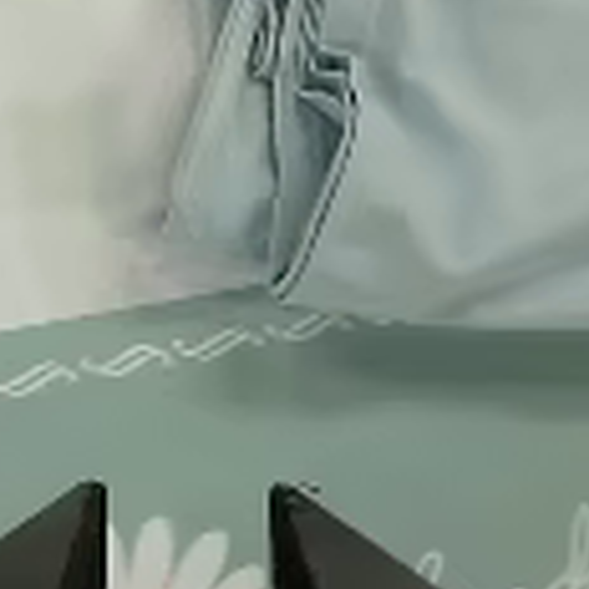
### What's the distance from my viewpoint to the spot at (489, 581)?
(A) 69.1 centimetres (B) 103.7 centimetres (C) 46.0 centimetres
C

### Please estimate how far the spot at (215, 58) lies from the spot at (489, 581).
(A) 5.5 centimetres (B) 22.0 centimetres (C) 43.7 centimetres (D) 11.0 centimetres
B

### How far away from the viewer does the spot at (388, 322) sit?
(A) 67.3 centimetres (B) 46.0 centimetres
B

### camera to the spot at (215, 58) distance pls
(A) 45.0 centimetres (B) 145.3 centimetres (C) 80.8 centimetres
A

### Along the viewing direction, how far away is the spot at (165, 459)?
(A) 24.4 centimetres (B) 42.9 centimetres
B

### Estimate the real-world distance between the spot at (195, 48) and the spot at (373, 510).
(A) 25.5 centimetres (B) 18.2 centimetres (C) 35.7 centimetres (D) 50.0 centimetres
B

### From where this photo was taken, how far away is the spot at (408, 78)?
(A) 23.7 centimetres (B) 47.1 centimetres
B

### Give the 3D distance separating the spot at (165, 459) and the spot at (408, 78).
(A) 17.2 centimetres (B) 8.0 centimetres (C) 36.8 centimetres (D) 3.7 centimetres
A

